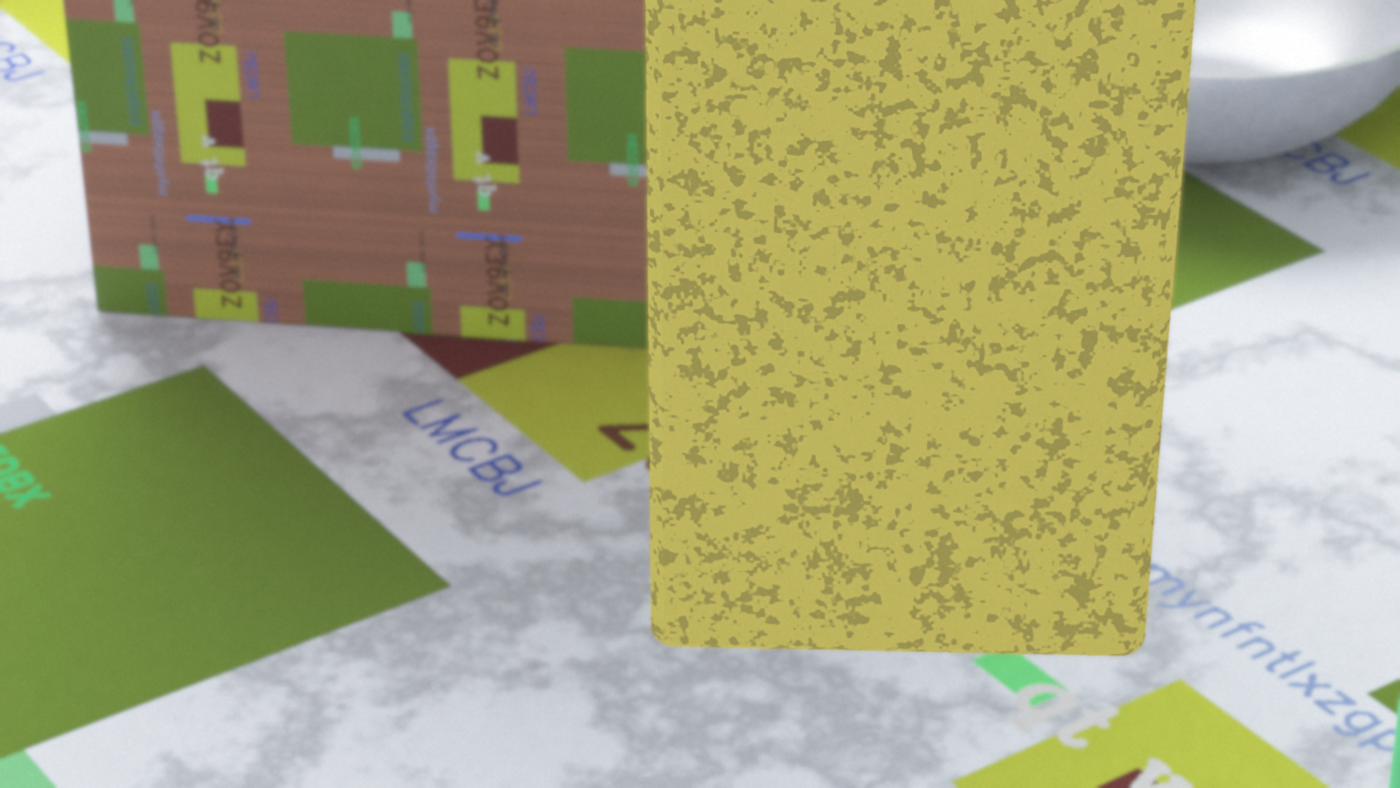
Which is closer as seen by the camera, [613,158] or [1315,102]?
[613,158]

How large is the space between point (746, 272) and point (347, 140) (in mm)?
507

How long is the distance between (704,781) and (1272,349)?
0.250 m

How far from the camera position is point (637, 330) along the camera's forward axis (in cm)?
98.4

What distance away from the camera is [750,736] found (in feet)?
2.741

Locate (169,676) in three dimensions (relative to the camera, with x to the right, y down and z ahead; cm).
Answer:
(-12.8, 6.8, 85.8)

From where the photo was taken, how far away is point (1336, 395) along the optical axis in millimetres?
964

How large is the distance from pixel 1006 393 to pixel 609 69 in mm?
475

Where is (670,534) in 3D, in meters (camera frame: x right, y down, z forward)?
(-0.004, 0.020, 0.494)

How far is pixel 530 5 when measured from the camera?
937mm

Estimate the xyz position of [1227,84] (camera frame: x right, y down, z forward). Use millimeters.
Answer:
(152, -89, 1020)

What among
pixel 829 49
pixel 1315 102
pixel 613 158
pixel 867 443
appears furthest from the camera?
pixel 1315 102

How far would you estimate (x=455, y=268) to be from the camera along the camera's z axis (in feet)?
3.223

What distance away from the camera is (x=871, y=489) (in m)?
0.489

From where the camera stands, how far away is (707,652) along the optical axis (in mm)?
864

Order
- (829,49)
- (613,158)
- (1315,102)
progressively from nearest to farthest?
1. (829,49)
2. (613,158)
3. (1315,102)

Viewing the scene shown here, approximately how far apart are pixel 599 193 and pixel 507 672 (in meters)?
0.162

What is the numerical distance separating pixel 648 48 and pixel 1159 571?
0.461 meters

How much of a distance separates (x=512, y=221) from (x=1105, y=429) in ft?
1.651

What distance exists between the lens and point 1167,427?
95.1 centimetres

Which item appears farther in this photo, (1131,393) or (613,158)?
(613,158)

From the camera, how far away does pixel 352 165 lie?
97.0 cm
